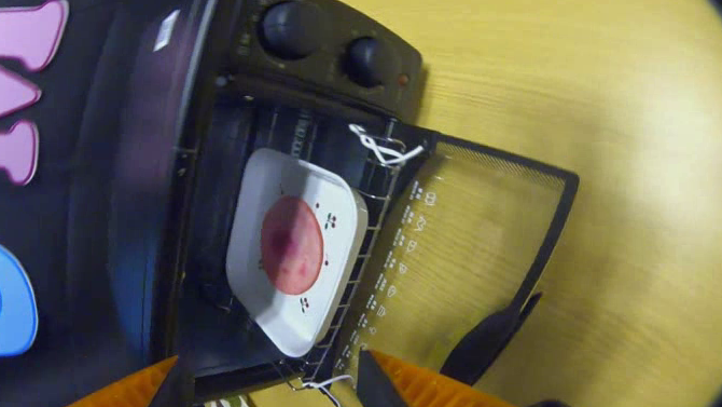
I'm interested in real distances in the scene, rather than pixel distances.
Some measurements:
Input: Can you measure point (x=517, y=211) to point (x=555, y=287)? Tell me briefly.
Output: Around 69 millimeters, point to point.
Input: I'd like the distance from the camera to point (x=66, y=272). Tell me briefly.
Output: About 457 millimeters.
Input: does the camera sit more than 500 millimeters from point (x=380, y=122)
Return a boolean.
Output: false
